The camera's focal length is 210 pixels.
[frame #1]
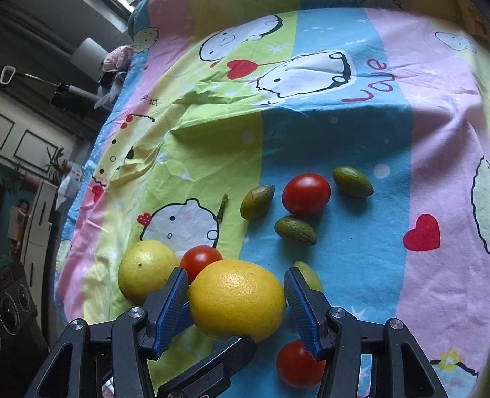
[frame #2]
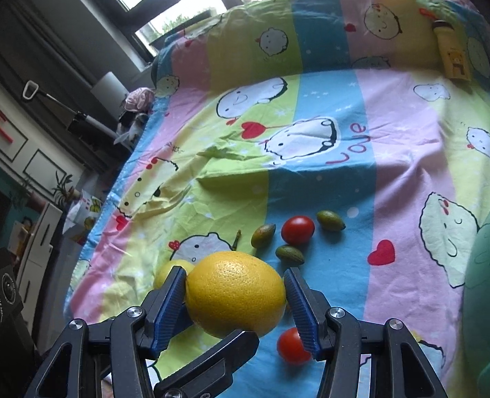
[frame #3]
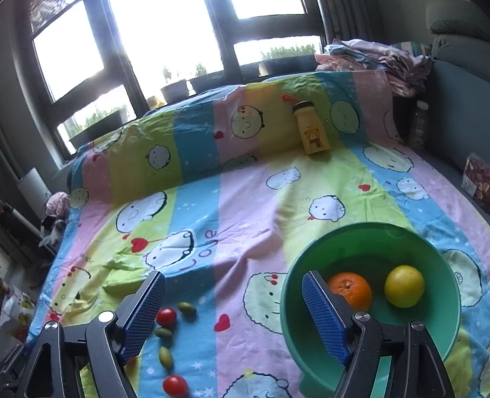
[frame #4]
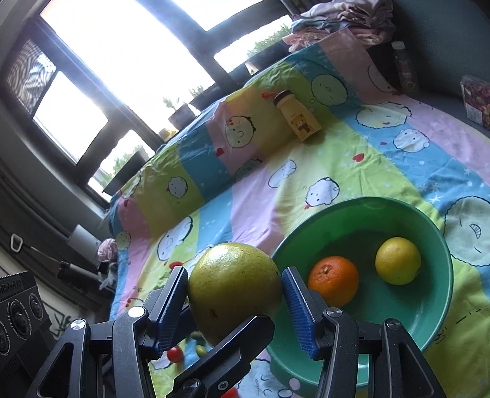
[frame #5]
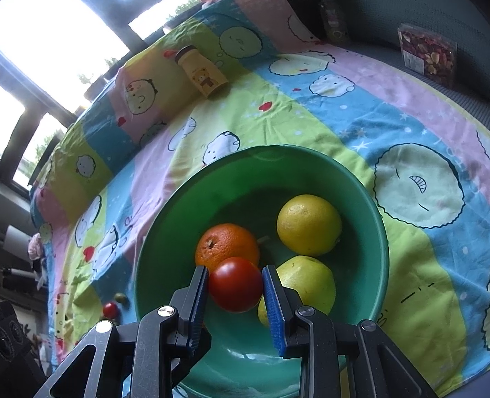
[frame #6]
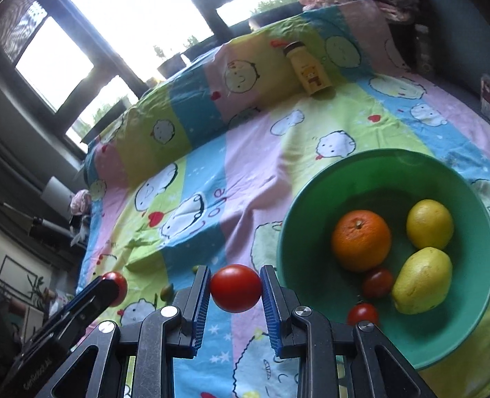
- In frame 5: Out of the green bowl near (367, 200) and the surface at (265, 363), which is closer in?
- The green bowl near (367, 200)
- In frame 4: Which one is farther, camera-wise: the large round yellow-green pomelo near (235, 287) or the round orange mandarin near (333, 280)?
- The round orange mandarin
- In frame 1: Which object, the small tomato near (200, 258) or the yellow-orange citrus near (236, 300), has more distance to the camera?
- The small tomato
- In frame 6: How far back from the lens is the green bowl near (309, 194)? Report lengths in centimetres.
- 20.5 cm
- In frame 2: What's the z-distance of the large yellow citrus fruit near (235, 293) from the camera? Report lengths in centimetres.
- 9.3 cm
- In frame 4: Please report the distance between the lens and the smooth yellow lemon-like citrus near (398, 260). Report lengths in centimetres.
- 17.1 cm
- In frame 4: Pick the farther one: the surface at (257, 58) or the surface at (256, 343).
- The surface at (257, 58)
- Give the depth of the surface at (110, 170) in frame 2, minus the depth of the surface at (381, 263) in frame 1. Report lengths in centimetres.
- 147.8 cm
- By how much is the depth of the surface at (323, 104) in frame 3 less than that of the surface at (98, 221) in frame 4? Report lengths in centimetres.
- 74.2 cm
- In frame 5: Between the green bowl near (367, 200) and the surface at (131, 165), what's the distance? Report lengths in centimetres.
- 52.0 cm
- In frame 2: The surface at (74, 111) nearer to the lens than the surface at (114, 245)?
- No
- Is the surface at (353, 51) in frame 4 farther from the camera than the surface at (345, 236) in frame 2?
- Yes
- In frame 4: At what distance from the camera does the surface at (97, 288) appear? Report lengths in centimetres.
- 119.8 cm
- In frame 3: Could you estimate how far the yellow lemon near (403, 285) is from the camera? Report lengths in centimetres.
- 18.0 cm
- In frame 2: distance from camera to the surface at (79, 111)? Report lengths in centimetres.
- 103.0 cm
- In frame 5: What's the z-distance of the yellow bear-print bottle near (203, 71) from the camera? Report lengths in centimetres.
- 40.8 cm
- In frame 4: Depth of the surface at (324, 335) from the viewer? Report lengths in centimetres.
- 6.6 cm
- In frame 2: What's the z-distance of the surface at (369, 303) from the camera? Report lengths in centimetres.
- 14.1 cm
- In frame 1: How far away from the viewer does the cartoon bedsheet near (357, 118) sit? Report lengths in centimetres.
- 13.0 cm
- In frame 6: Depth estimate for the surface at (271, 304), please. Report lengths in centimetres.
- 8.5 cm
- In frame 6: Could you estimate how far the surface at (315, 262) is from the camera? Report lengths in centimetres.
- 20.9 cm
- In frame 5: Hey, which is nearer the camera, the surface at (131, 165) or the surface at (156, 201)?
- The surface at (156, 201)
